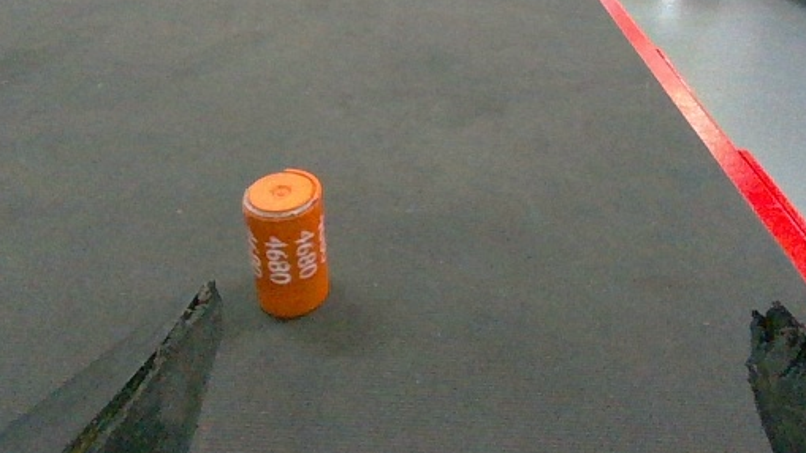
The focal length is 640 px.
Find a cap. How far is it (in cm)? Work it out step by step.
Pixel: (284, 192)
Endpoints: (246, 194), (319, 194)
Apparent span = 319 - 246 = 73 px
Physical span ≈ 3.9 cm
Depth = focal length × physical span / apparent span = 640 × 3.9 / 73 = 34.2 cm
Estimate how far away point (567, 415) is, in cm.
32.1
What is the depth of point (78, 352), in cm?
35.0
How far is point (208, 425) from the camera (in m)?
0.32
